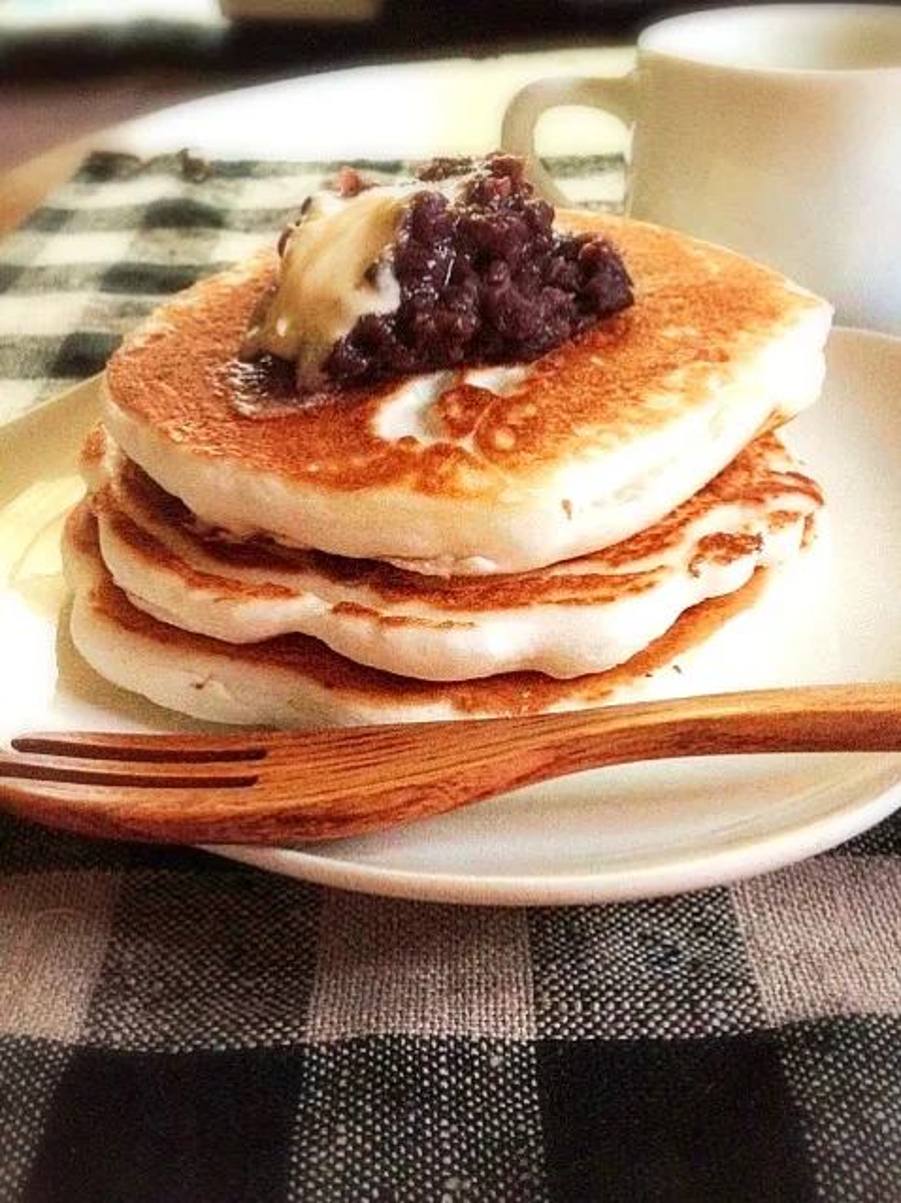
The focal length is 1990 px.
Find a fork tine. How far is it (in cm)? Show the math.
Pixel: (146, 747)
Edge pixels: (12, 743), (264, 749)
Apparent size = sqrt((264 - 12)**2 + (749 - 743)**2) = 252 px
Physical size ~ 3.6 cm
Distance from the camera = focal length * physical size / apparent size = 1990 * 3.6 / 252 = 28.4 cm
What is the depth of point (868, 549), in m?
0.336
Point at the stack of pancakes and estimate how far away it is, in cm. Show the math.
Pixel: (443, 502)
Edge pixels: (70, 576), (817, 395)
Apparent size = sqrt((817 - 70)**2 + (576 - 395)**2) = 769 px
Physical size ~ 11.8 cm
Distance from the camera = focal length * physical size / apparent size = 1990 * 11.8 / 769 = 30.5 cm
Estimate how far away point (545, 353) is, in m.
0.332
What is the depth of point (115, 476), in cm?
34.0
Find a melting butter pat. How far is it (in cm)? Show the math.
Pixel: (330, 278)
Edge pixels: (281, 357), (387, 189)
Apparent size = sqrt((387 - 281)**2 + (357 - 189)**2) = 199 px
Physical size ~ 3.2 cm
Distance from the camera = focal length * physical size / apparent size = 1990 * 3.2 / 199 = 32.0 cm
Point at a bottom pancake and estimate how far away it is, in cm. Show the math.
Pixel: (323, 672)
Edge pixels: (80, 649), (679, 689)
Apparent size = sqrt((679 - 80)**2 + (689 - 649)**2) = 600 px
Physical size ~ 9.1 cm
Distance from the camera = focal length * physical size / apparent size = 1990 * 9.1 / 600 = 30.2 cm
